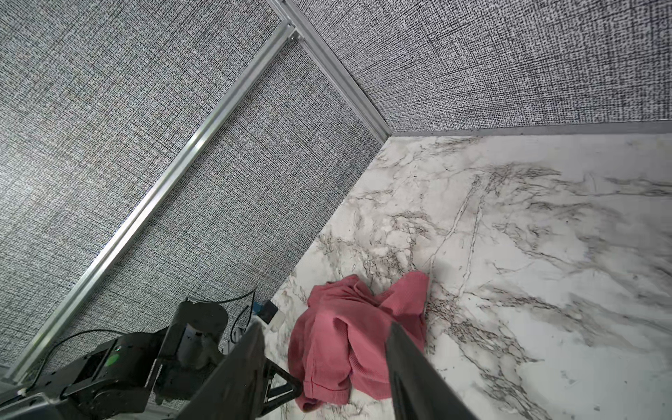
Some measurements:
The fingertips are 10.4 in off the table.
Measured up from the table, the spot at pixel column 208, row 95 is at 16.6 in.
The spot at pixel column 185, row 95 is 18.0 in above the table.
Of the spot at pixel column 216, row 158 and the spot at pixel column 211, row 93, the spot at pixel column 216, row 158 is lower.
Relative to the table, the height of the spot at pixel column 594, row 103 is 0.9 in.
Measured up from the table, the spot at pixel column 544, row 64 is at 3.7 in.
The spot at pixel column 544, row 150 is 0.0 in above the table.
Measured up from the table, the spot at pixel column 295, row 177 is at 5.4 in.
